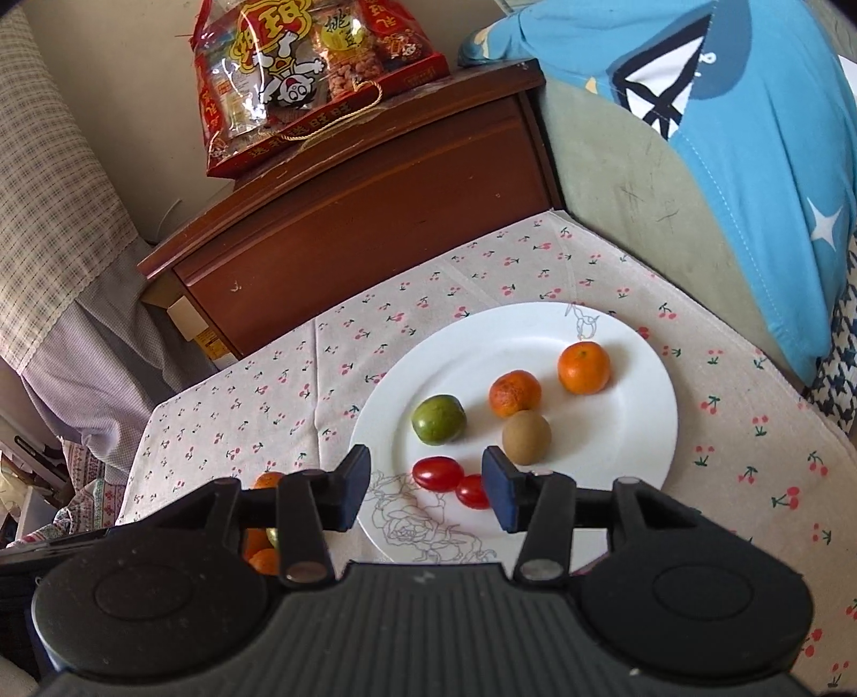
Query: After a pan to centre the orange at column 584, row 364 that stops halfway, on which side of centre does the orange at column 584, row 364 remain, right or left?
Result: right
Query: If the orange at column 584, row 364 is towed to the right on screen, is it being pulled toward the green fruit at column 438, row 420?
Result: no
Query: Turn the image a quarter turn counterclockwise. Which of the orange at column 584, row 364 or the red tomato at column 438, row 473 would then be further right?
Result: the red tomato
